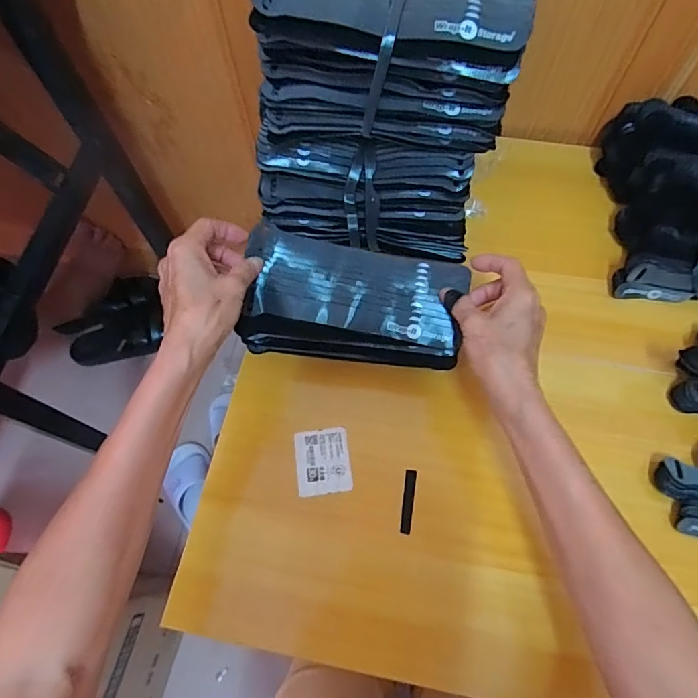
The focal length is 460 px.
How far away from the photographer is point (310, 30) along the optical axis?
1.155ft

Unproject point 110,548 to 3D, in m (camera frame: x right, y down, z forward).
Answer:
(-0.144, 0.120, 0.279)

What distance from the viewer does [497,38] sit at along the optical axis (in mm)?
336

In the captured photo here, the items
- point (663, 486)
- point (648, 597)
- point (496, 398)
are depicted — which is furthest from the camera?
point (663, 486)

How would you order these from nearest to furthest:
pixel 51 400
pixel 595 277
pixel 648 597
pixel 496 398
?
pixel 648 597 < pixel 496 398 < pixel 595 277 < pixel 51 400

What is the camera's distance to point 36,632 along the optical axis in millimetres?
248

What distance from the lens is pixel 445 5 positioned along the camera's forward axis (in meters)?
0.341

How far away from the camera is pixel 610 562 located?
0.282m

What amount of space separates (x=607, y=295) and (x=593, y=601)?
1.106 feet

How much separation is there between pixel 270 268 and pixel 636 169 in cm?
41.5

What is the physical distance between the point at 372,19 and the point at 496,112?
122 mm

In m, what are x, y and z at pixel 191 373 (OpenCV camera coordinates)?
(-0.110, 0.017, 0.323)

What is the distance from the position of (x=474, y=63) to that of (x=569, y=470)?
30.3 cm

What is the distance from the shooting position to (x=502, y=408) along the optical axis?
1.084 feet

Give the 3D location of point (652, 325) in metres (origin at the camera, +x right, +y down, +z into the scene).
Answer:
(0.318, -0.024, 0.485)

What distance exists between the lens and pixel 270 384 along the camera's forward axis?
1.495 feet

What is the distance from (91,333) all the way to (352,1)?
3.124 ft

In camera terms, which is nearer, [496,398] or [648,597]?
[648,597]

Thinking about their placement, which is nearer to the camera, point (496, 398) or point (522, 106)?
point (496, 398)

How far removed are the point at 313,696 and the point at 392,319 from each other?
356 mm

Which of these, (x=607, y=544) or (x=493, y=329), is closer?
(x=607, y=544)

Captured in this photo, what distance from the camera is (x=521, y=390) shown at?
1.082 feet

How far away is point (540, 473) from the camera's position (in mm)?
318
